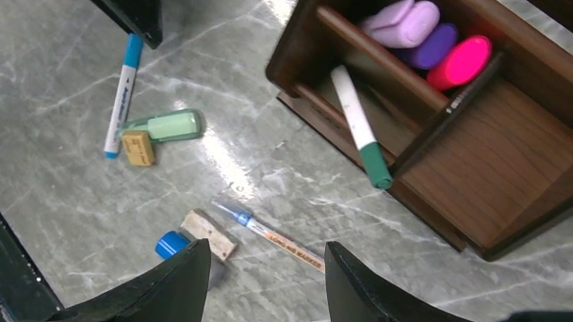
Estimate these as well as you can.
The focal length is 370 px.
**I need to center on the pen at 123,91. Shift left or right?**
left

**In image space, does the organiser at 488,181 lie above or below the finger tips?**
above

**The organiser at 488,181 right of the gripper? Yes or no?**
yes

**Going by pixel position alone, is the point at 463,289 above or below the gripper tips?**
below

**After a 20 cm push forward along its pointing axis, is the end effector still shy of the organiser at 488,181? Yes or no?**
no

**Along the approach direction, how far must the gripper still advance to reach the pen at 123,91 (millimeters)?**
238

